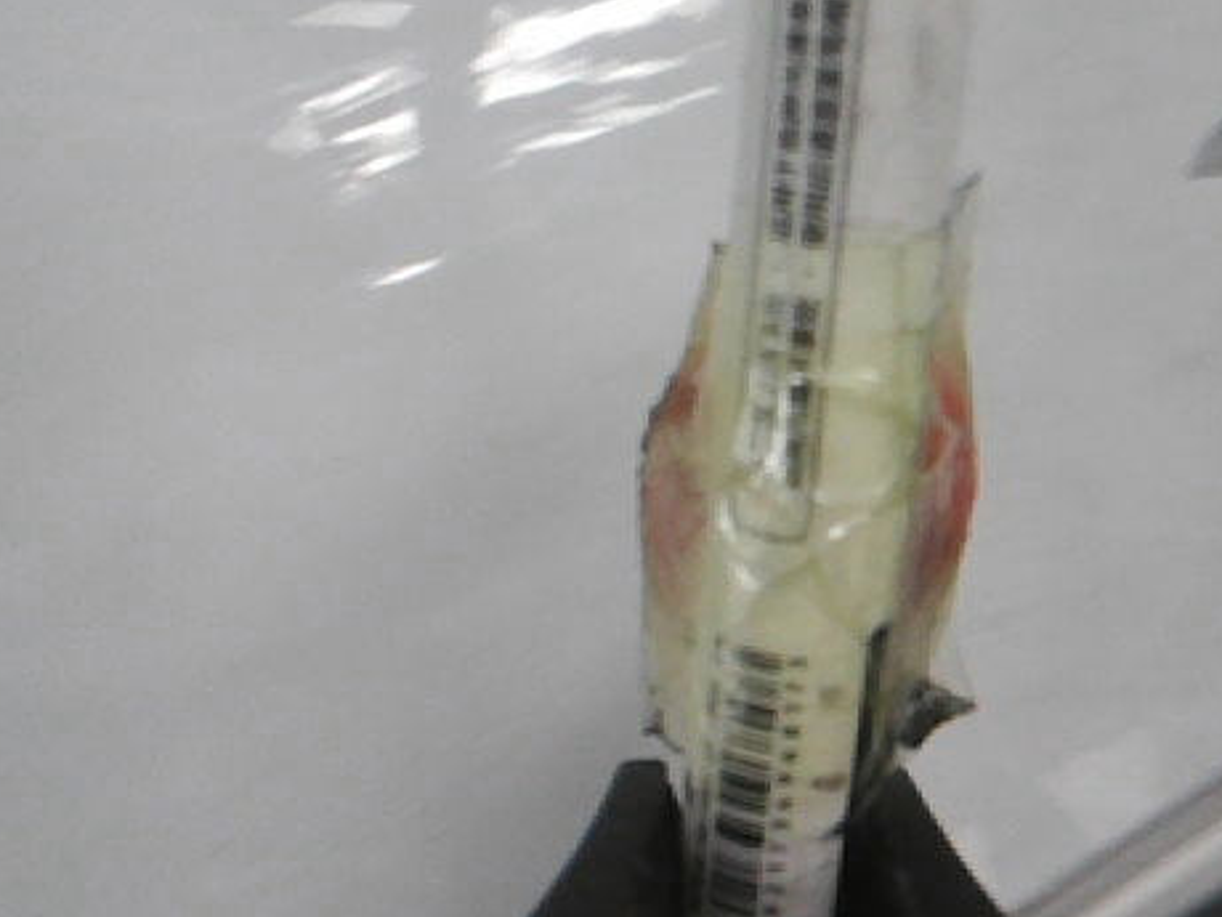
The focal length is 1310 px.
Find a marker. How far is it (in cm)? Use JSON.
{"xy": [808, 463], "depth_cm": 8.9}
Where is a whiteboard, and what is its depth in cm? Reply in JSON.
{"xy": [320, 216], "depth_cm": 17.0}
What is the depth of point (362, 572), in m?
0.180
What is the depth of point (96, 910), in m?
0.176
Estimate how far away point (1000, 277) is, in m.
0.205
